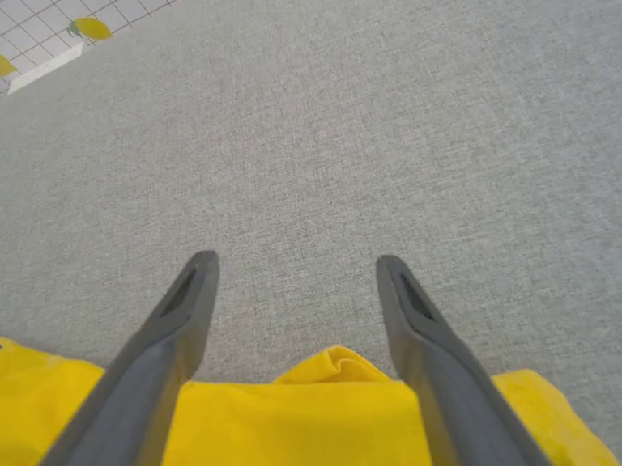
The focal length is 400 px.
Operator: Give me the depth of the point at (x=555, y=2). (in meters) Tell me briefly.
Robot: Relative to the camera, the point at (x=555, y=2) sits at a depth of 0.197 m.
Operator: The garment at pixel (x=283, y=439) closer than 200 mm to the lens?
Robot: Yes
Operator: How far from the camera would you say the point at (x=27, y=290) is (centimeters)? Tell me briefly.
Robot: The z-distance from the camera to the point at (x=27, y=290) is 22.4 cm.
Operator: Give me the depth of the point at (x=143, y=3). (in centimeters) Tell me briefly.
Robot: Relative to the camera, the point at (x=143, y=3) sits at a depth of 75.0 cm.
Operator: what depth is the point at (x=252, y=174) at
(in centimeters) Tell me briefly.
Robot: Looking through the camera, the point at (x=252, y=174) is about 20.6 cm away.
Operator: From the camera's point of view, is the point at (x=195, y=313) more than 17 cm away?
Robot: No
